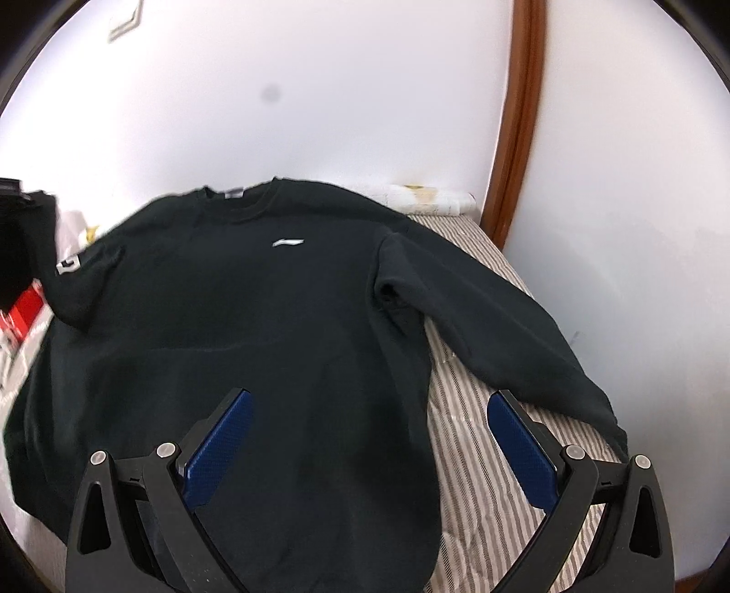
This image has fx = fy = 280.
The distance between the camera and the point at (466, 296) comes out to 328 mm.
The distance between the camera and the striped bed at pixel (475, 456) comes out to 215 mm.
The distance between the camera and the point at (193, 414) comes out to 200 mm.
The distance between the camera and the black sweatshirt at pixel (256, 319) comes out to 296 mm.
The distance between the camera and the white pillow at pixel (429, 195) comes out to 507 mm.
